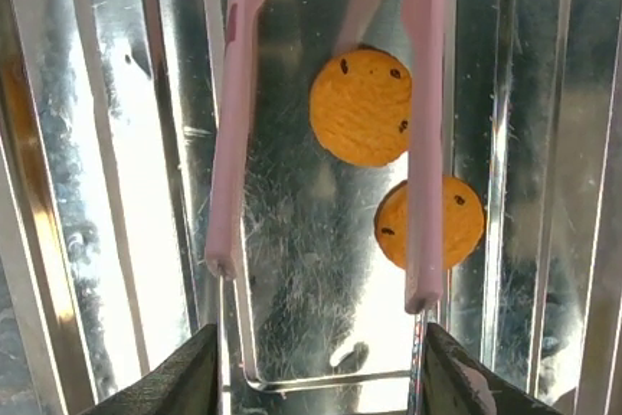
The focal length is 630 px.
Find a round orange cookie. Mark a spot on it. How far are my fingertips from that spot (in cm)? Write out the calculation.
Where the fingertips would meet: pixel (321, 332), depth ≈ 14.9 cm
Round orange cookie: pixel (363, 82), depth ≈ 22.7 cm
Forward = object depth − fingertip depth = 22.7 − 14.9 = 7.8 cm
Right of the fingertips ≈ 1.4 cm
Down from the fingertips ≈ -8.1 cm
Total distance = √(forward² + right² + down²) = √(7.8² + 1.4² + (-8.1)²) = 11.3 cm
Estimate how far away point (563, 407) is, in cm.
29.7
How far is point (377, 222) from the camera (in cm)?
25.1
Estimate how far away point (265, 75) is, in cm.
22.8
